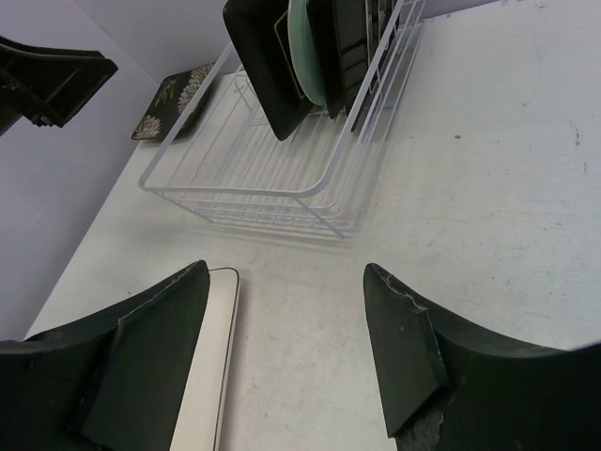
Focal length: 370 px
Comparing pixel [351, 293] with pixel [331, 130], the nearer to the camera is pixel [351, 293].
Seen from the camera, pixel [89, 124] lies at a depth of 798 millimetres.
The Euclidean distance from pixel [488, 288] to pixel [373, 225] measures 140 millimetres.
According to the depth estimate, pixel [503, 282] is 323 millimetres from the camera.
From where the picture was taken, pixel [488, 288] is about 327 millimetres away.
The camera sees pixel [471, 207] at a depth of 372 millimetres.
